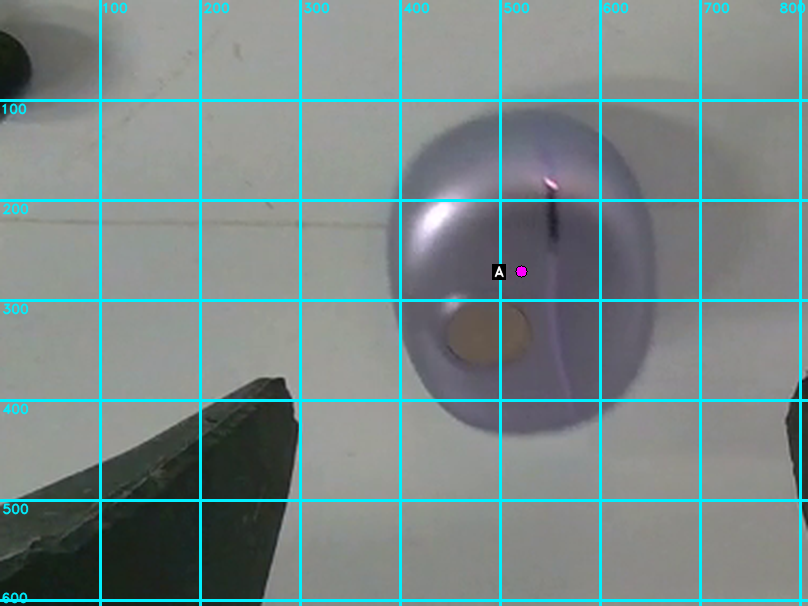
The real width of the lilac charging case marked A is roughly 48 mm.
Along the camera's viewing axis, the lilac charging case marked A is 156 mm out.
